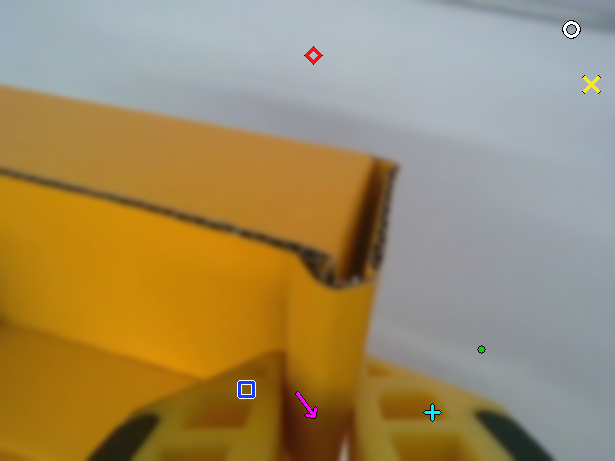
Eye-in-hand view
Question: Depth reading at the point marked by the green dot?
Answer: 23.5 centimeters

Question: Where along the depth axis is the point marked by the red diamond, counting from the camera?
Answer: 35.0 centimeters

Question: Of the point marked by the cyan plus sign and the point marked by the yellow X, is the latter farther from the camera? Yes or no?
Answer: Yes

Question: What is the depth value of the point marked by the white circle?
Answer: 33.7 centimeters

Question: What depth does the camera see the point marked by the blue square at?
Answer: 7.3 centimeters

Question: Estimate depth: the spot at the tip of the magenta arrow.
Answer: 6.6 centimeters

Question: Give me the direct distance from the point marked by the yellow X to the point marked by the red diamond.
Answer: 24.1 centimeters

